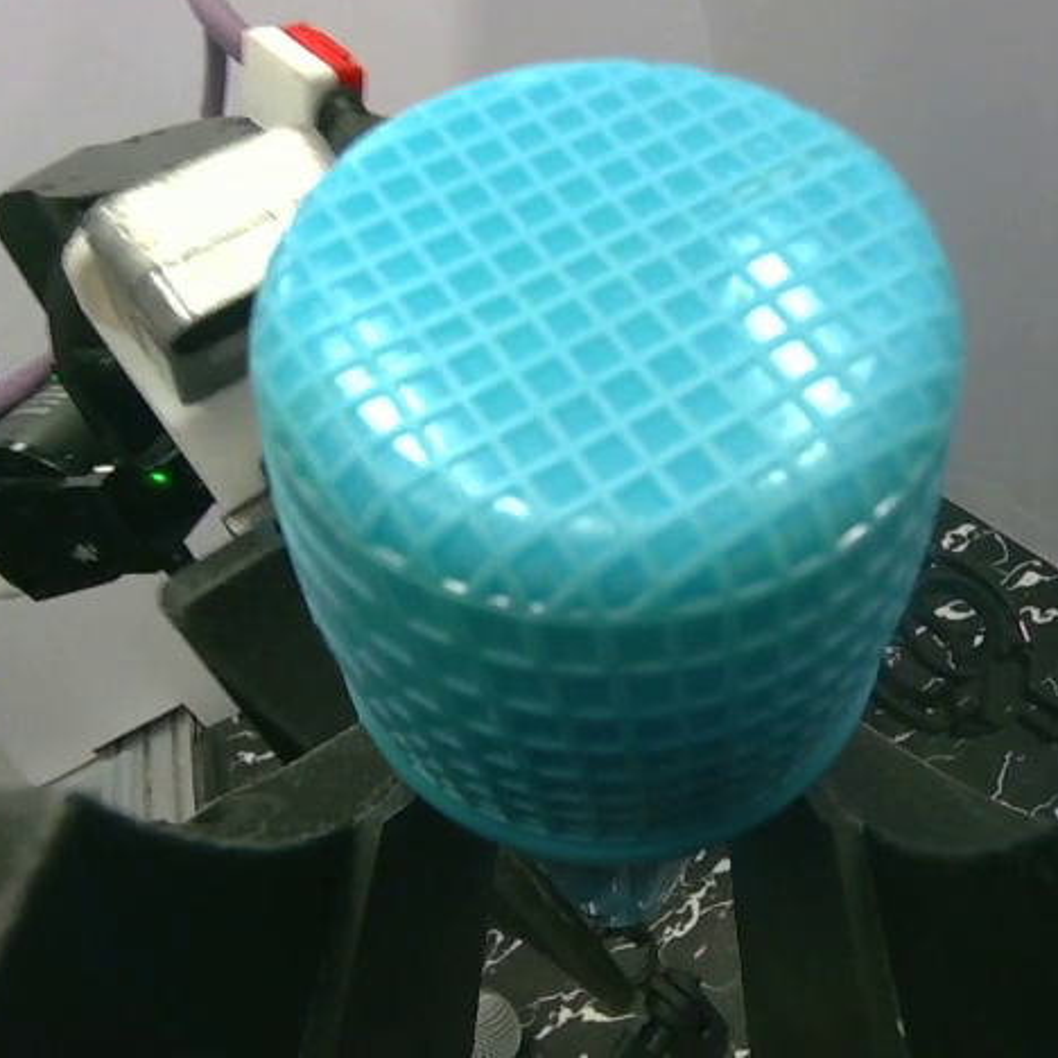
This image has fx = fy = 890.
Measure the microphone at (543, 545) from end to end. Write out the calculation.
True span ~ 6.6 cm
Edges: (440, 808), (727, 78)
Apparent span = sqrt((727 - 440)**2 + (808 - 78)**2) = 784 px
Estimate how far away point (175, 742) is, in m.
0.883
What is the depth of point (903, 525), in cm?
6.0
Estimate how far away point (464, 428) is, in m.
0.056
